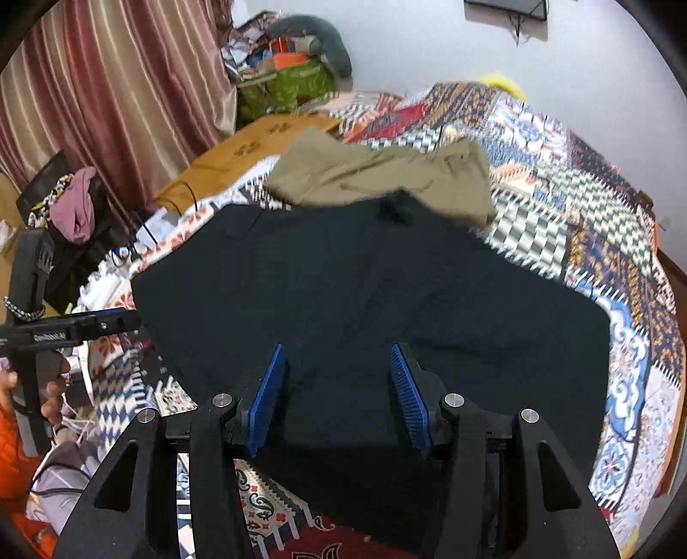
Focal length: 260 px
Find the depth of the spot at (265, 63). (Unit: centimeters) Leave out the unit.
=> 106.6
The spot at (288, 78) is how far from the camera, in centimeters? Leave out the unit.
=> 110.0
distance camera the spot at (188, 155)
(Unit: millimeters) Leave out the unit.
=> 1287
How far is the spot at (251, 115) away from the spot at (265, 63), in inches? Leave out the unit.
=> 15.2
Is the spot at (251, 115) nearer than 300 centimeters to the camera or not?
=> Yes
